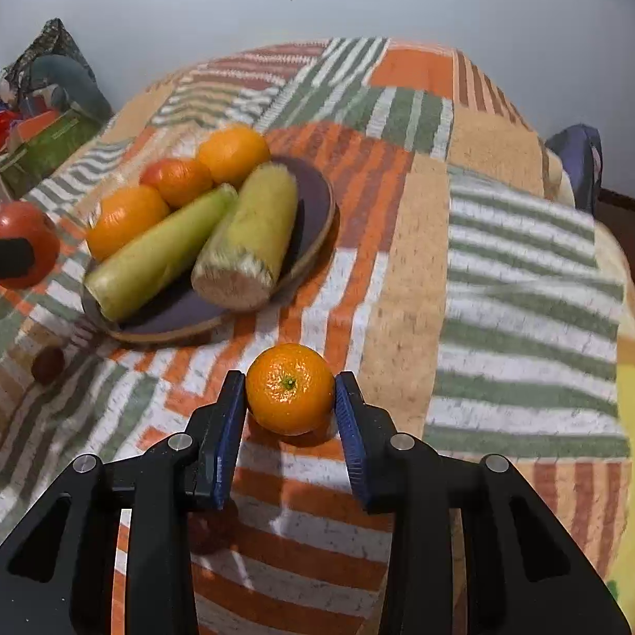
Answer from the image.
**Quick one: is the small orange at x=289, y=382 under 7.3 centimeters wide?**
yes

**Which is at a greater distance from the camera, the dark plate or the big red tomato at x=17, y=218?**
the dark plate

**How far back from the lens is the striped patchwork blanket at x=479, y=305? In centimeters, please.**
13.2 centimeters

